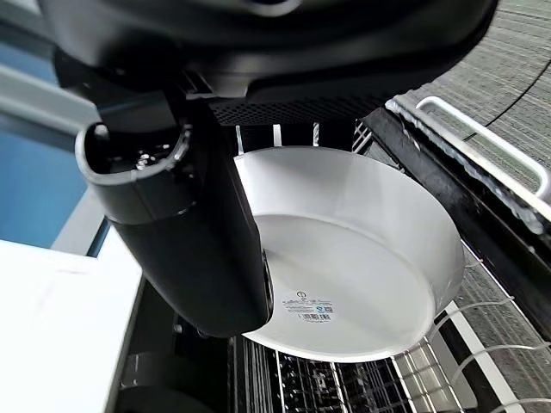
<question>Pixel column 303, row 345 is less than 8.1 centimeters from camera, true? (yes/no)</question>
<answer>no</answer>
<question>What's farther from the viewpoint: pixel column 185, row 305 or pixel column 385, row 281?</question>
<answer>pixel column 385, row 281</answer>
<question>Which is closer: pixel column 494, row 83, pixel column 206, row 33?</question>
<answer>pixel column 206, row 33</answer>
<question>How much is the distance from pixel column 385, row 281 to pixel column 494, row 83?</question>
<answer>98.9 centimeters</answer>
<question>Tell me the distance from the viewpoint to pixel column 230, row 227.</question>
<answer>6.2 centimeters</answer>
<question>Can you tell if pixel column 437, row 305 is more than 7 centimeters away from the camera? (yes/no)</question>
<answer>yes</answer>
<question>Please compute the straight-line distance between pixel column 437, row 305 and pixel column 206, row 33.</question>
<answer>15.2 centimeters</answer>
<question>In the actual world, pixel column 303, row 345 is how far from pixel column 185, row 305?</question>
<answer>13.3 centimeters</answer>
